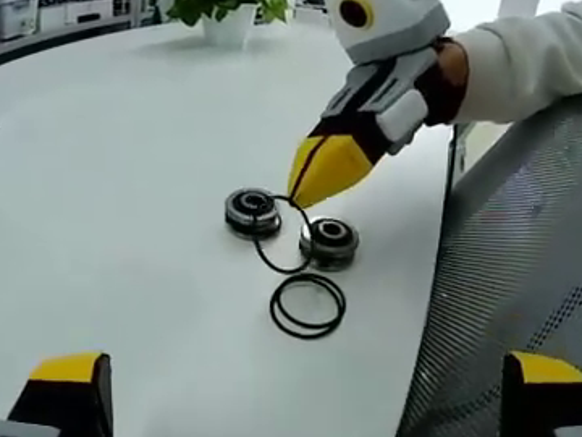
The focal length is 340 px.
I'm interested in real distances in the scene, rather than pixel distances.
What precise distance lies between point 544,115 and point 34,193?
0.506 meters

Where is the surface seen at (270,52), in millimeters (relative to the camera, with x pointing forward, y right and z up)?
(826, -60, 435)

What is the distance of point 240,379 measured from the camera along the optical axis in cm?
16.5

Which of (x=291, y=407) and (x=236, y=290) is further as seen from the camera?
(x=236, y=290)

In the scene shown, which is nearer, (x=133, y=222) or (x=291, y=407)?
(x=291, y=407)

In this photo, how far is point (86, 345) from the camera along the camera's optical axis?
0.161 m

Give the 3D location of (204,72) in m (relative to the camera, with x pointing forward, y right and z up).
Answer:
(0.607, -0.173, 0.281)

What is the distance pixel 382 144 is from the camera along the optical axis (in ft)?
0.644

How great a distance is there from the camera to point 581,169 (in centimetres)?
19.1

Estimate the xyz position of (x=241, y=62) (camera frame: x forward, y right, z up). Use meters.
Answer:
(0.700, -0.115, 0.344)

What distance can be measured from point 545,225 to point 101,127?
481 mm

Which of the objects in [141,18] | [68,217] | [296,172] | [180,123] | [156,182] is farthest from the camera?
[141,18]

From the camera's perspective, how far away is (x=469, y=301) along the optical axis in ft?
0.756

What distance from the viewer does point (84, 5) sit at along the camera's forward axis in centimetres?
184.0

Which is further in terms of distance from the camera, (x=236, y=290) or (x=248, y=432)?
(x=236, y=290)

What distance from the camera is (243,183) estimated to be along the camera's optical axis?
31.0 centimetres

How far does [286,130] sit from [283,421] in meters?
0.342

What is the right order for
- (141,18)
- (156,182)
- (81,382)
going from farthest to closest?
(141,18) > (156,182) > (81,382)

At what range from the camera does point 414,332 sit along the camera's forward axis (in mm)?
199

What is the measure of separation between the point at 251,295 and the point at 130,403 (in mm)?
101

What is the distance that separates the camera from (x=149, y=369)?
15.9cm

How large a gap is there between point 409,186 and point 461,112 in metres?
0.109

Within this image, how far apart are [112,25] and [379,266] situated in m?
2.887
